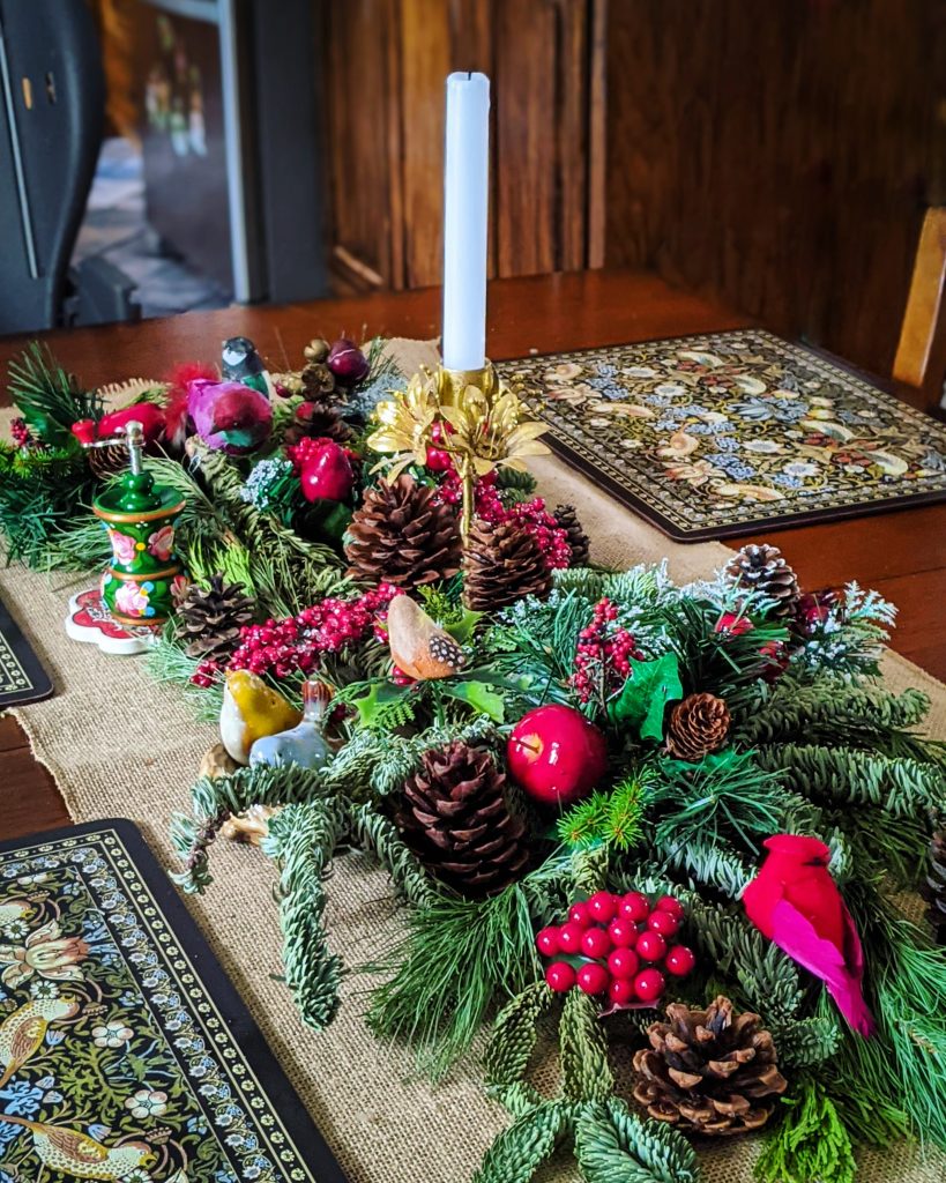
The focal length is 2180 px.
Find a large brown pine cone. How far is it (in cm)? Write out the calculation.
Location: (463, 821)
Edges: (431, 752), (494, 890)
Size in the image = √((494 - 431)² + (890 - 752)²) = 152 px
Real size ≈ 7.7 cm
Distance = focal length × real size / size in the image = 2180 × 7.7 / 152 = 110.4 cm
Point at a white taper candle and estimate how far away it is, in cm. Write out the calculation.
Location: (464, 220)
Edges: (462, 370), (469, 74)
Size in the image = √((469 - 462)² + (370 - 74)²) = 296 px
Real size ≈ 17.1 cm
Distance = focal length × real size / size in the image = 2180 × 17.1 / 296 = 125.9 cm
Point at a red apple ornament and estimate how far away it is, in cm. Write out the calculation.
Location: (556, 754)
Edges: (521, 719), (590, 790)
Size in the image = √((590 - 521)² + (790 - 719)²) = 99 px
Real size ≈ 5.2 cm
Distance = focal length × real size / size in the image = 2180 × 5.2 / 99 = 114.5 cm
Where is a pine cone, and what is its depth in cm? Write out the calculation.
Location: (708, 1071)
Edges: (634, 1058), (786, 1083)
Size in the image = √((786 - 634)² + (1083 - 1058)²) = 154 px
Real size ≈ 7.0 cm
Distance = focal length × real size / size in the image = 2180 × 7.0 / 154 = 99.1 cm
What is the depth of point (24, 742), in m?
1.300
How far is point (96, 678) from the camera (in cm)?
138.1
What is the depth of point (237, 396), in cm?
150.3
